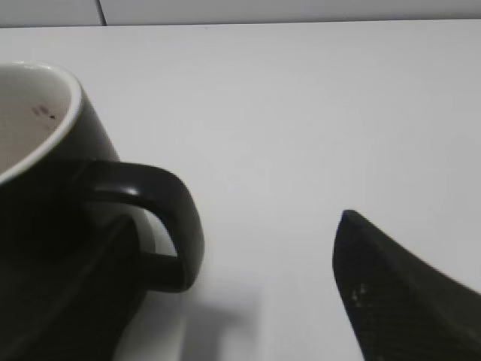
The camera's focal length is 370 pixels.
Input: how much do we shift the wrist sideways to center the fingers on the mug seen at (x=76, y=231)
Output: left: 4.8 cm
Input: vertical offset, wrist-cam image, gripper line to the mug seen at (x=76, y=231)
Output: up: 1.0 cm
